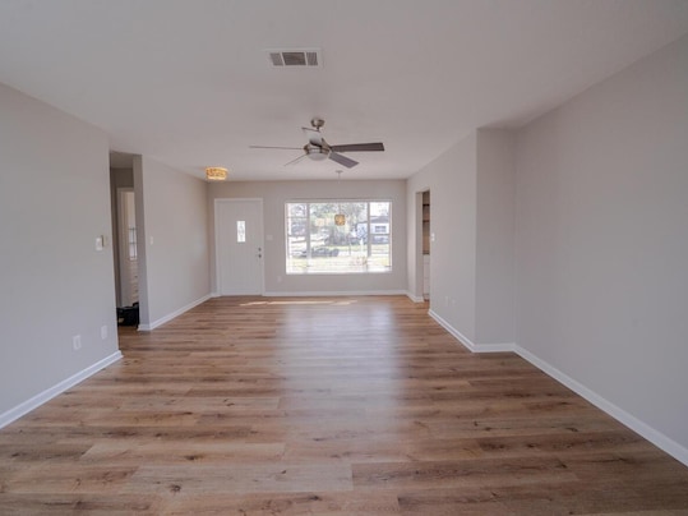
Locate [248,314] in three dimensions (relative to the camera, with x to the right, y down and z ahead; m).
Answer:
(-1.62, 0.96, 5.45)

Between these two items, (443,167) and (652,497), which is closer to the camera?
(652,497)

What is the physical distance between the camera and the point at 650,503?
1.68 m

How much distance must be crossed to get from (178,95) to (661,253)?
11.8ft

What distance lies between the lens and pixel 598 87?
100 inches

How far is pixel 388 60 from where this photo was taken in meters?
2.15

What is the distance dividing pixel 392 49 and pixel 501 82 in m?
1.01

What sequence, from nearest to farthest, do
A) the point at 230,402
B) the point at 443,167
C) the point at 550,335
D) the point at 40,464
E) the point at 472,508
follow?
1. the point at 472,508
2. the point at 40,464
3. the point at 230,402
4. the point at 550,335
5. the point at 443,167

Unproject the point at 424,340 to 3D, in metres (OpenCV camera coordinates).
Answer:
(1.01, 1.04, 4.15)

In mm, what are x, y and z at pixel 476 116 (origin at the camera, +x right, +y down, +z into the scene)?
(1292, -1378, 3217)

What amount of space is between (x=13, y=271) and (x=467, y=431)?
11.7 feet

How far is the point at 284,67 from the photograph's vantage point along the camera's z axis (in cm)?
220

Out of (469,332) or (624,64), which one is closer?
(624,64)

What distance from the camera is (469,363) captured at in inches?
135

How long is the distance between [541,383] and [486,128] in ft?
8.62

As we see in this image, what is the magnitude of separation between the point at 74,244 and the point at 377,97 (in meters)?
3.09

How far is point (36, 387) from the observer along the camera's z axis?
2599mm

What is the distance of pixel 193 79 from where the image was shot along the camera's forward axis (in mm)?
2350

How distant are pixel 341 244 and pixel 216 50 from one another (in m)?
5.26

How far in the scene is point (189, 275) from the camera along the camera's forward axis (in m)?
5.93

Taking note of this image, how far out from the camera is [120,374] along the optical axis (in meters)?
3.18

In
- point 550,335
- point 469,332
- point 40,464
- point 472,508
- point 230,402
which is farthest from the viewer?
point 469,332
